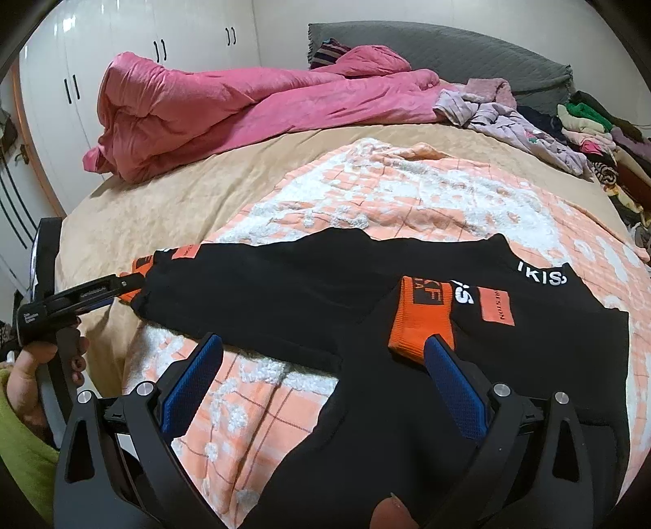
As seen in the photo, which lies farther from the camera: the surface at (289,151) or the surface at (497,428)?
The surface at (289,151)

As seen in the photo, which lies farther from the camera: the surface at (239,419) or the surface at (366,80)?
The surface at (366,80)

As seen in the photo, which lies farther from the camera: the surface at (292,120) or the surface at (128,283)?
The surface at (292,120)

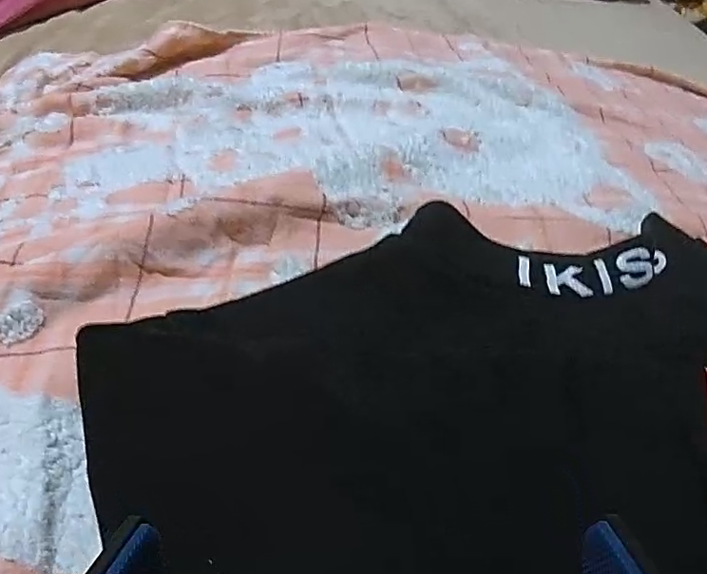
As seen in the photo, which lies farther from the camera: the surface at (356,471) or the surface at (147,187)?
The surface at (147,187)

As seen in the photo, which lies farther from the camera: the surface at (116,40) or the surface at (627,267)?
The surface at (116,40)

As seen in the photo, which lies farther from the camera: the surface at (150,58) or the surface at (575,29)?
The surface at (575,29)

